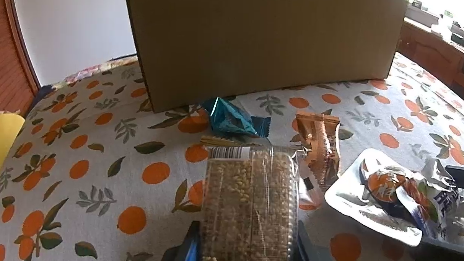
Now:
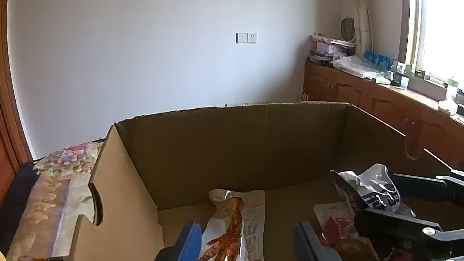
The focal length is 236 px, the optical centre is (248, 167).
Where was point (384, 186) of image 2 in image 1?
moved
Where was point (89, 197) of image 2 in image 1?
hidden
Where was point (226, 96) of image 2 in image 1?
hidden
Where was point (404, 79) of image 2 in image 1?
hidden
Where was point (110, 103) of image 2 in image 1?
[117, 35]
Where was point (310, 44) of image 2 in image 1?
out of view
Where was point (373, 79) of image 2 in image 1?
hidden
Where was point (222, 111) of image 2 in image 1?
out of view
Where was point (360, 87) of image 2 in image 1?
hidden
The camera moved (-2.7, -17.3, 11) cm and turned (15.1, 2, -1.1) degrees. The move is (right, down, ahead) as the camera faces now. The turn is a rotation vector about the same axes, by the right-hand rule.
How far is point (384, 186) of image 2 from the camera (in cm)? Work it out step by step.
In image 1: it moved, so can't triangulate
Depth by eye ~ 15.1 cm
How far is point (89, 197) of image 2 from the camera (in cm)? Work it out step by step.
In image 1: hidden, so can't triangulate
Depth by eye ~ 64.0 cm
